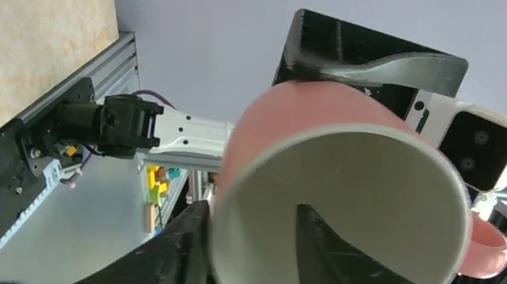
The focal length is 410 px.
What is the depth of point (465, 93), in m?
0.843
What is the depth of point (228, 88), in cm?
90.3
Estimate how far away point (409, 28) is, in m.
0.786
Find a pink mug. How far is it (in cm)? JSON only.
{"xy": [324, 152], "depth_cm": 19.2}
